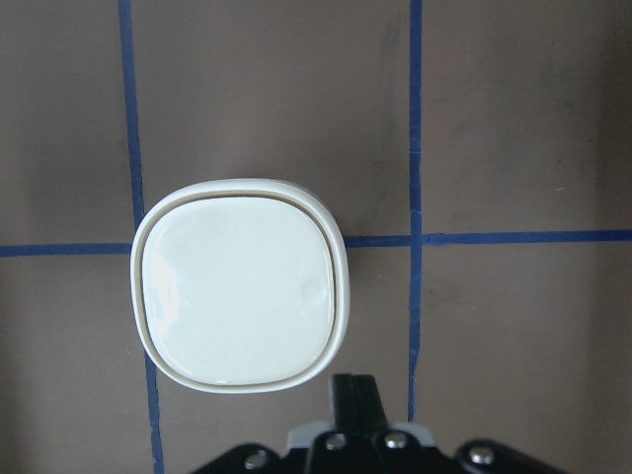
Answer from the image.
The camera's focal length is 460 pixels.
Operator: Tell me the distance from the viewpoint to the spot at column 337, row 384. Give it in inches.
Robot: 5.9 in.
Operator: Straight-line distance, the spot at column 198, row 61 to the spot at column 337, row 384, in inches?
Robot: 12.6 in.
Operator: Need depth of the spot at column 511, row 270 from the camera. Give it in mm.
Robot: 408 mm.
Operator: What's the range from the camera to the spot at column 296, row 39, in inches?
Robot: 14.9 in.
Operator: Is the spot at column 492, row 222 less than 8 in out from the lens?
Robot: No.
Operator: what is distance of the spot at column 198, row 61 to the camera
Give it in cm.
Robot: 38.1 cm.
